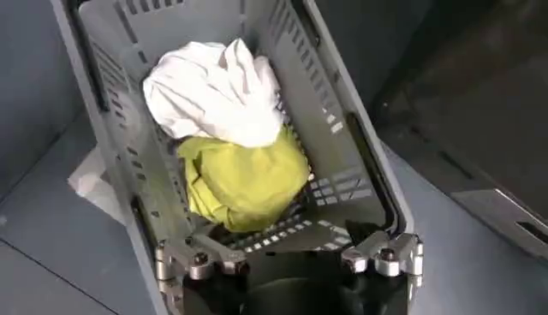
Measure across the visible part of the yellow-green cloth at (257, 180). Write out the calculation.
True size ≈ 20.0 cm
Endpoints: (187, 189), (308, 174)
Size in the image = √((308 - 187)² + (189 - 174)²) = 122 px
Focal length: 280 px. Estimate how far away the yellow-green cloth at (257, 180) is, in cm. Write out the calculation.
Distance = focal length × true size / size in the image = 280 × 20.0 / 122 = 45.9 cm
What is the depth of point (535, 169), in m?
0.401
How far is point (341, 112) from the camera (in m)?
0.372
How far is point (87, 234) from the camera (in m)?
0.468
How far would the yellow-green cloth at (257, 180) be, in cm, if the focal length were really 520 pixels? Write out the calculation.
Distance = focal length × true size / size in the image = 520 × 20.0 / 122 = 85.2 cm
